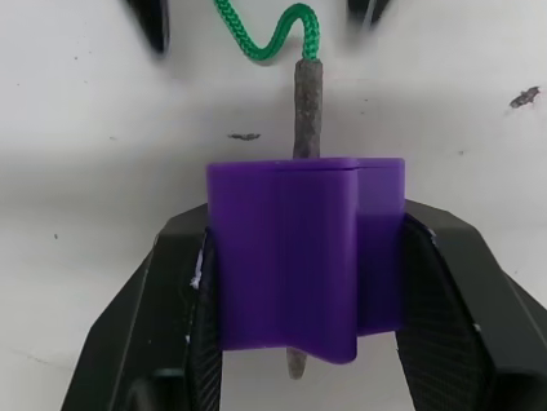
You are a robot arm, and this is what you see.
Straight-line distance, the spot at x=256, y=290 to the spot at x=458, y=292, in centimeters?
2.9 centimeters.
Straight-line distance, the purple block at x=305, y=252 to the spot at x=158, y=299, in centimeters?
2.2 centimeters.
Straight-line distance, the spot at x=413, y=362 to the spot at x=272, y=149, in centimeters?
4.7 centimeters.
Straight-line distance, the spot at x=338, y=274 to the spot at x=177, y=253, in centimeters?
2.4 centimeters.
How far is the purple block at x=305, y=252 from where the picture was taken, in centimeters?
7.6 centimeters.
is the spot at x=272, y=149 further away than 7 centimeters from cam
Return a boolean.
True
